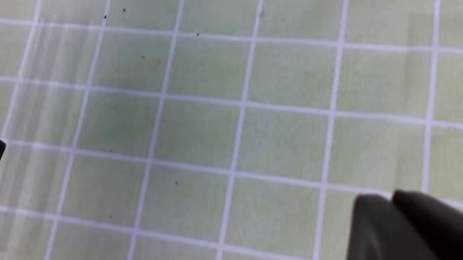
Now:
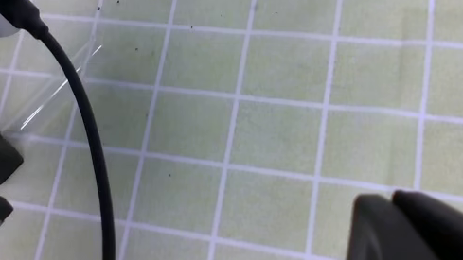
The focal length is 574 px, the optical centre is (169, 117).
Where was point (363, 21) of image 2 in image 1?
[368, 27]
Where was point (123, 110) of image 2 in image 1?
[130, 117]
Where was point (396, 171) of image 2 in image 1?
[403, 178]
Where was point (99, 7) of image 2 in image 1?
[106, 15]
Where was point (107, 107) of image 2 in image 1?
[114, 115]
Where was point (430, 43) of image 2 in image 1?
[436, 48]
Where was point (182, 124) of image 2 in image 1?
[188, 131]
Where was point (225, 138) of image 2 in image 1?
[232, 145]
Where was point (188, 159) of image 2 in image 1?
[195, 166]
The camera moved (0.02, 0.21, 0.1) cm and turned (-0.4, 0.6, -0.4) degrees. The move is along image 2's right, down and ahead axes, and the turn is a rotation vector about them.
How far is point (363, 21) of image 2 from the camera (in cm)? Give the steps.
Match in image 1: (368, 27)
Lens distortion: small
With the camera's turn undone = (368, 27) rotated by (0.4, -0.6, 0.4) degrees = (362, 25)
Shift in y = 25 − 21 = 4 px, too small to triangulate
Depth ≈ 31.8 cm
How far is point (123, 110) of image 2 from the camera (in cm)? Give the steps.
Match in image 1: (130, 117)
Lens distortion: small
With the camera's turn undone = (130, 117) rotated by (0.4, -0.6, 0.4) degrees = (124, 113)
Shift in y = 113 − 110 = 3 px, too small to triangulate
Depth ≈ 33.5 cm
